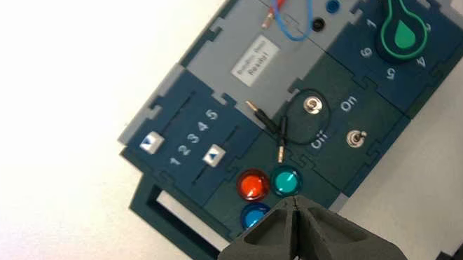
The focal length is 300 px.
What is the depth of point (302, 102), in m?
0.304
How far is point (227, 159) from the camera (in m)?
0.306
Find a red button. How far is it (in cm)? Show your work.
Position in the image: (253, 180)
Edge pixels: (237, 184), (268, 184)
Apparent size = 268 - 237 = 31 px
Physical size ≈ 3.0 cm
Depth = focal length × physical size / apparent size = 300 × 3.0 / 31 = 29.0 cm
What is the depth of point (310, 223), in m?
0.104
